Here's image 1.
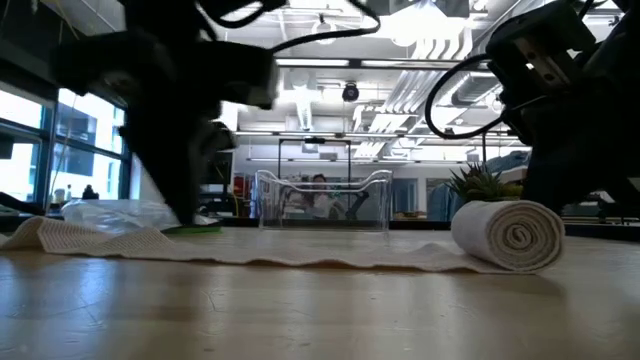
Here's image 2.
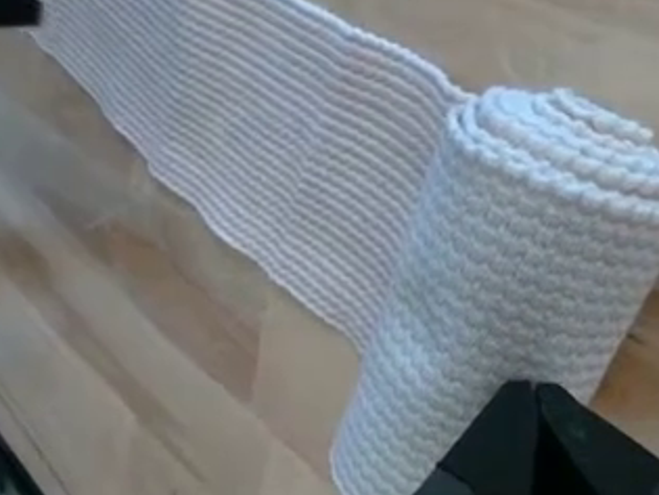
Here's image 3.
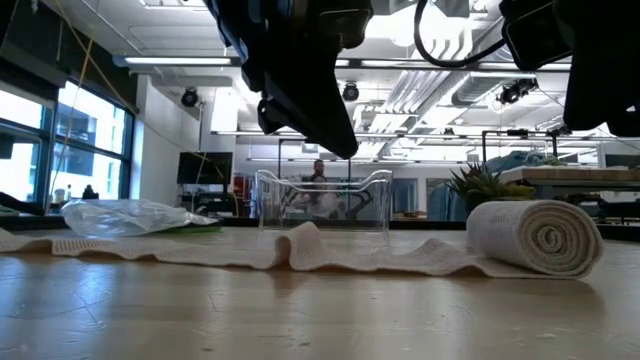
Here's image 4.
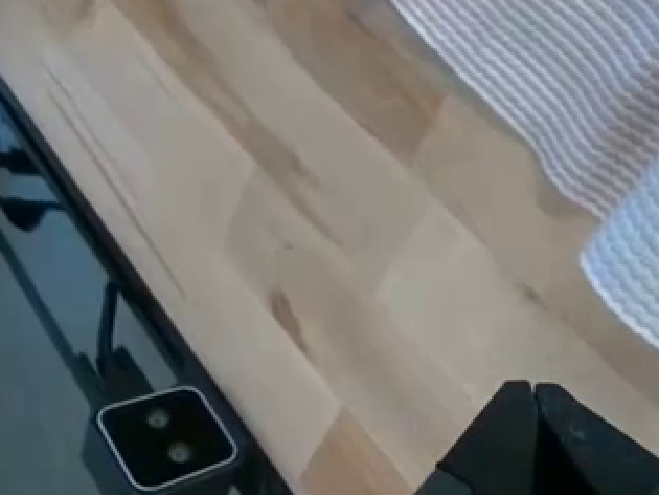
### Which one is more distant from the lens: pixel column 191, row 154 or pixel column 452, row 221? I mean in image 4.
Pixel column 191, row 154.

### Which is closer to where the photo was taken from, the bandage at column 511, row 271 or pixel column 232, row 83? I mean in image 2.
The bandage at column 511, row 271.

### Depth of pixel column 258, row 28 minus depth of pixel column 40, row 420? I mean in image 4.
-203.7 centimetres.

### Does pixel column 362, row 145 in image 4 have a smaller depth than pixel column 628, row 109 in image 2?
No.

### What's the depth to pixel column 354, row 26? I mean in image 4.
24.3 centimetres.

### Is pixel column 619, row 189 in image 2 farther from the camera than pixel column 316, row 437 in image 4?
No.

